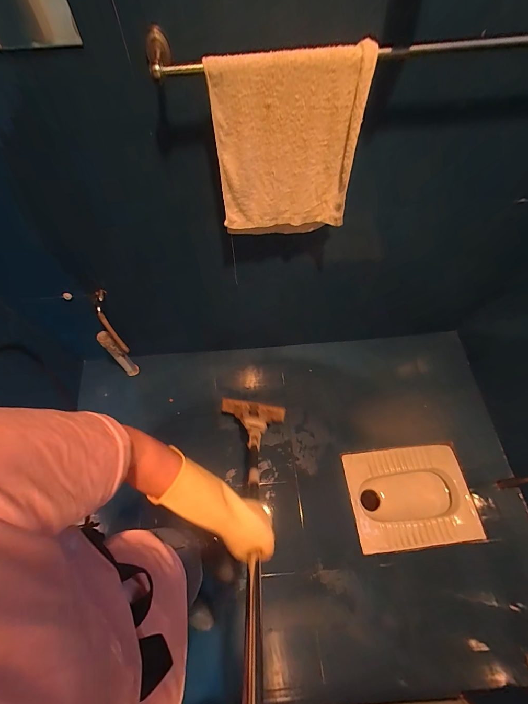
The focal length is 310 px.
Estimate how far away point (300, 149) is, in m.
0.644
